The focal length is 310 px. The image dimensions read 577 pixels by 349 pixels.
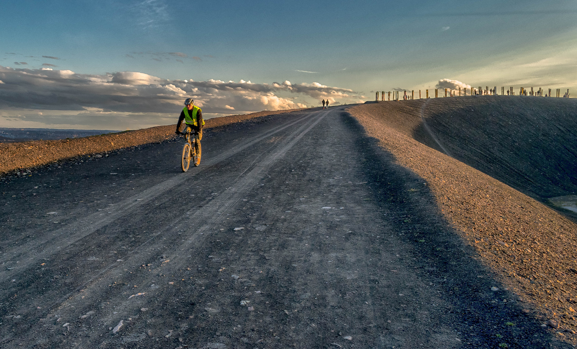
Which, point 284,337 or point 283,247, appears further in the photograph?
point 283,247

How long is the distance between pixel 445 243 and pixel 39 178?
37.2 feet

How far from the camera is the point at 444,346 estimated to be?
3045 millimetres

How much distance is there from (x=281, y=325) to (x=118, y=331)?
1.66 m

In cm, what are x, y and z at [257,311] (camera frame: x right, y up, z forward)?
(-35, -156, 352)

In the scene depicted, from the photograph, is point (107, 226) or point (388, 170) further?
point (388, 170)

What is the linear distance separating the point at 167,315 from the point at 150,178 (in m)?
7.04

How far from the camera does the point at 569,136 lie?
48969 millimetres

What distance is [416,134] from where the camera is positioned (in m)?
34.9

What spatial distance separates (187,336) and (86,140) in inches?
630

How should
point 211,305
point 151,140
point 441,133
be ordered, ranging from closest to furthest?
1. point 211,305
2. point 151,140
3. point 441,133

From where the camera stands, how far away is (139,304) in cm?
361

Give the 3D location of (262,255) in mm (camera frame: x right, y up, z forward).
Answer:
(-412, -1268, 4859)

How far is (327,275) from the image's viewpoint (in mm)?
4309

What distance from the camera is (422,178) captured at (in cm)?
877

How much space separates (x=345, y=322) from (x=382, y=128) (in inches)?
784

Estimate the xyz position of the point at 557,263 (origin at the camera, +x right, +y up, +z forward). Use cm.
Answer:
(440, -145, 505)

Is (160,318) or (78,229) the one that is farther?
(78,229)

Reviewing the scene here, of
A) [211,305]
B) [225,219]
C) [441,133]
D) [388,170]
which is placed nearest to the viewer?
[211,305]

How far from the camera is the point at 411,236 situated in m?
5.62

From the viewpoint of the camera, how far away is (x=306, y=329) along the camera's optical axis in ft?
10.6

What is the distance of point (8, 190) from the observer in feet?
27.6

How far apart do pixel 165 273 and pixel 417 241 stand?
13.5ft
